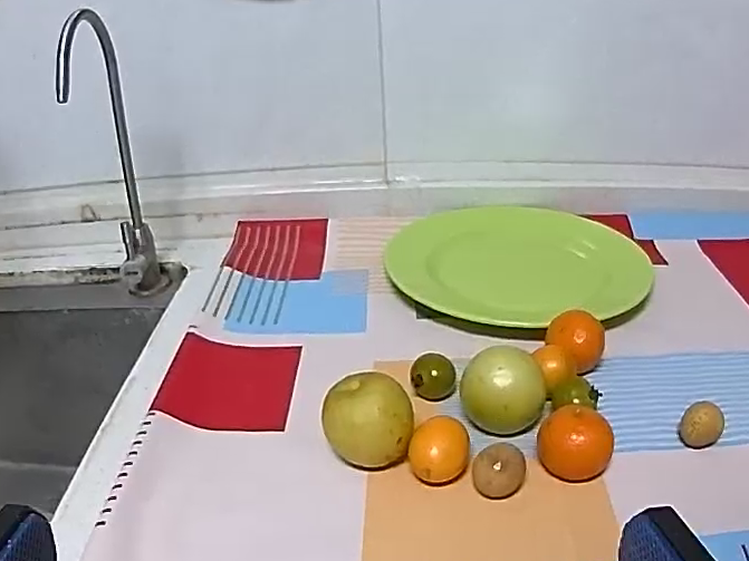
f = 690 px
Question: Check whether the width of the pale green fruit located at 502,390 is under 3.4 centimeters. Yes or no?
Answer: No

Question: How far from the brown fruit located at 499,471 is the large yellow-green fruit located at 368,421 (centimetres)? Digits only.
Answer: 7.1

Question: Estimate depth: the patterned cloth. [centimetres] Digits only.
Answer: 32.4

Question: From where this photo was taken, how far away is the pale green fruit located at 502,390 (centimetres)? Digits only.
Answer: 36.3

